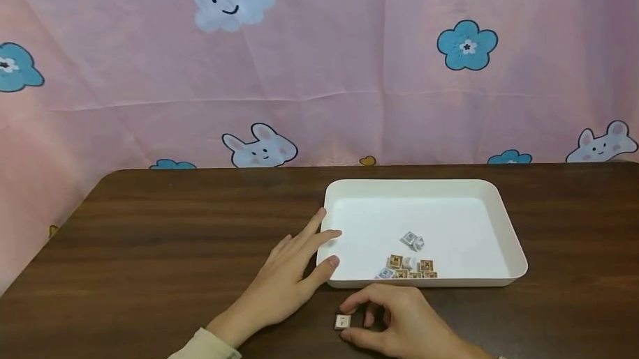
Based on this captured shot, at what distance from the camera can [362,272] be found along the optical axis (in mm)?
460

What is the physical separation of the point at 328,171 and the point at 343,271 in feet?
0.741

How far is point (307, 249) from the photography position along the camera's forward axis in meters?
0.446

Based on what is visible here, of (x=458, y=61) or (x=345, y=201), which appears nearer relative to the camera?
(x=458, y=61)

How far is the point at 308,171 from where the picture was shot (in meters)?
0.638

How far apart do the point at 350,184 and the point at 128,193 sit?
1.220 feet

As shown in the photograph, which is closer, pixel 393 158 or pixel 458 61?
pixel 458 61

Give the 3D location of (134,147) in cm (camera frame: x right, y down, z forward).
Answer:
(-31.2, -6.3, 64.6)

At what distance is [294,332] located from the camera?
16.37 inches

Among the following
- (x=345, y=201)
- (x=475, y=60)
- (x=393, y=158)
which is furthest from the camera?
(x=393, y=158)

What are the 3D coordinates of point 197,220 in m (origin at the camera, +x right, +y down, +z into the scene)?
(-0.180, 0.068, 0.560)

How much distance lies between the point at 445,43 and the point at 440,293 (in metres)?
0.376

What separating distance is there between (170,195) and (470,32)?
0.550m

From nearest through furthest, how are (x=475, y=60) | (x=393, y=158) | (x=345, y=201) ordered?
(x=475, y=60)
(x=345, y=201)
(x=393, y=158)

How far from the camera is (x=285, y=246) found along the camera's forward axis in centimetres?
47.8

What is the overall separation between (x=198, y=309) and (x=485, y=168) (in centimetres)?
53.0

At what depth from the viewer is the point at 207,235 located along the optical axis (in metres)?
0.535

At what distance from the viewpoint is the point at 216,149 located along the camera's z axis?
2.040ft

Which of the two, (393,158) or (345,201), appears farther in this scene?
(393,158)

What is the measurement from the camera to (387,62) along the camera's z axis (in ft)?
1.511

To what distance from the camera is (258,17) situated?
425 mm

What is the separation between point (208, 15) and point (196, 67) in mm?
88

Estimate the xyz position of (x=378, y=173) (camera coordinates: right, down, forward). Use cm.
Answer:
(11.0, -1.1, 61.6)
